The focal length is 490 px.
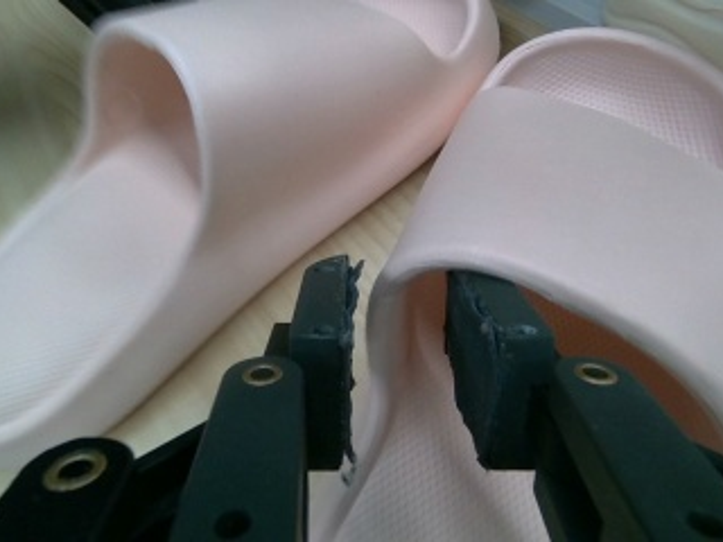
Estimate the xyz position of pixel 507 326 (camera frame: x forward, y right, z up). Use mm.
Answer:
(75, 22, -8)

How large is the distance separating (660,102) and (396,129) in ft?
0.28

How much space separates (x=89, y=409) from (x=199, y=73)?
11.7 centimetres

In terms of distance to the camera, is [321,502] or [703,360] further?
[321,502]

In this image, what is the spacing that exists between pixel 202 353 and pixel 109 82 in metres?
0.10

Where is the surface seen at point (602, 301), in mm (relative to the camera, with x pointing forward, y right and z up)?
(81, 40, -5)

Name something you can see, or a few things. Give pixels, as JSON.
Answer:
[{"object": "strap", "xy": [604, 204]}]

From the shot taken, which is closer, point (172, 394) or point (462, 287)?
point (462, 287)

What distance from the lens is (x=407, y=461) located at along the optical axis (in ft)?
0.43

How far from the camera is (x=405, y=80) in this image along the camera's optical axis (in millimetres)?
164

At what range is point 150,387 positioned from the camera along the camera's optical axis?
176mm

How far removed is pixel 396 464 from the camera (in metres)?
0.13

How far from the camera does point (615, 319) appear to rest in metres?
0.08

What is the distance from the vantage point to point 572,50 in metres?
0.16

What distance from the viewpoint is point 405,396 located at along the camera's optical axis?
5.26 inches

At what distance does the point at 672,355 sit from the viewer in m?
0.08

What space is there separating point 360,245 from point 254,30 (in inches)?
3.25

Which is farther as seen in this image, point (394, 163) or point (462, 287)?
point (394, 163)
